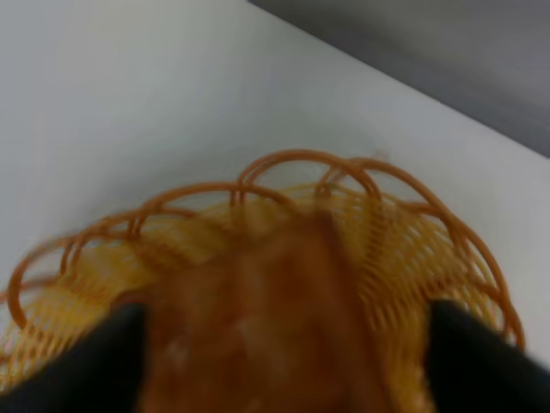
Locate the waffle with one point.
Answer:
(257, 328)

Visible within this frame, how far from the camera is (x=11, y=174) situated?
8.88 inches

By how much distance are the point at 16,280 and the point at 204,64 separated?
0.12 meters

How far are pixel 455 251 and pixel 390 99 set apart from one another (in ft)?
0.22

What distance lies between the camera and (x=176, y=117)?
222 mm

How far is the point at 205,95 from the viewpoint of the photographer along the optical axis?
8.77 inches

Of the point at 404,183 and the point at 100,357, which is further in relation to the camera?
the point at 404,183

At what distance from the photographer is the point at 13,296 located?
0.677 ft

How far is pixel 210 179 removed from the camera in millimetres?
210

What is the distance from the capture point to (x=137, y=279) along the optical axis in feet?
0.64

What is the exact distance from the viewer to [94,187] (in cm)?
21.8

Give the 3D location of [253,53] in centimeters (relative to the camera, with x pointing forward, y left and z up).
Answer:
(22.5, 1.0, 6.6)

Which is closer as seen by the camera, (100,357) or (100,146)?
(100,357)

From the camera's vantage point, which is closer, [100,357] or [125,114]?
[100,357]

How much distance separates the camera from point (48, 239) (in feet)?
0.70

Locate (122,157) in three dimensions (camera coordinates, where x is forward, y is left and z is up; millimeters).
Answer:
(220, 65, 21)

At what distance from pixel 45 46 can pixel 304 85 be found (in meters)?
0.12
